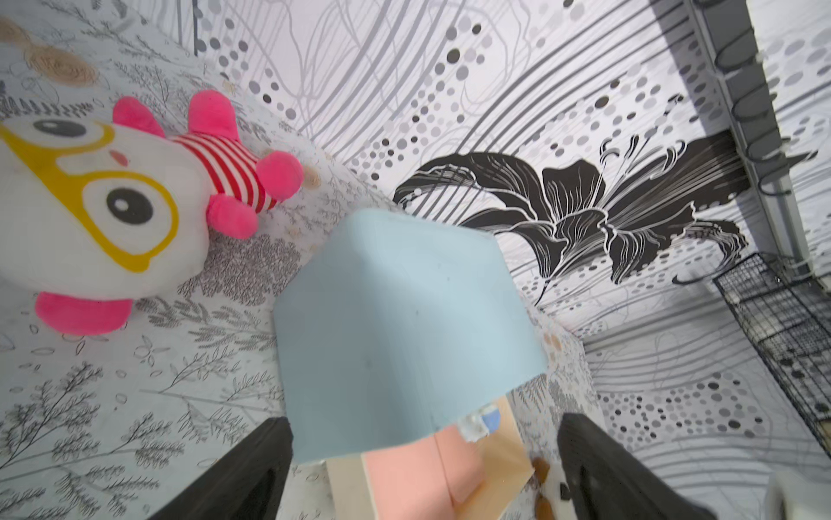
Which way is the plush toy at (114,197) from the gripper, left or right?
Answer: left
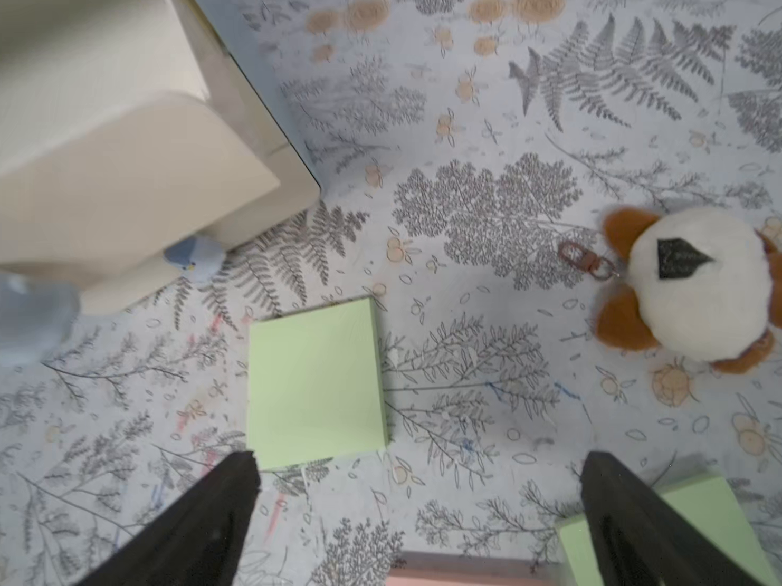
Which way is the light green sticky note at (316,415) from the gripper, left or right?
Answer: left
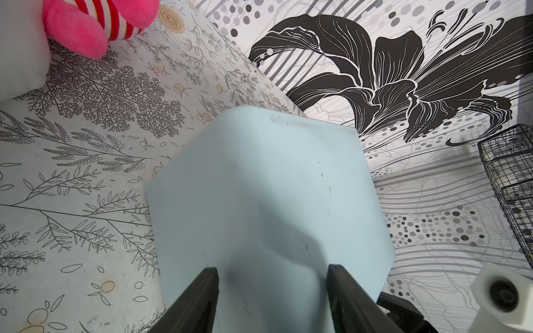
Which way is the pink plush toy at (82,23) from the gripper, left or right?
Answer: left
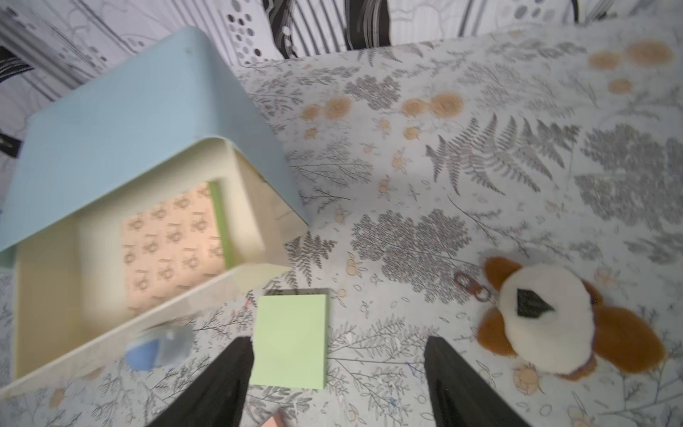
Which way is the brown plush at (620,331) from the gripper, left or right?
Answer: right
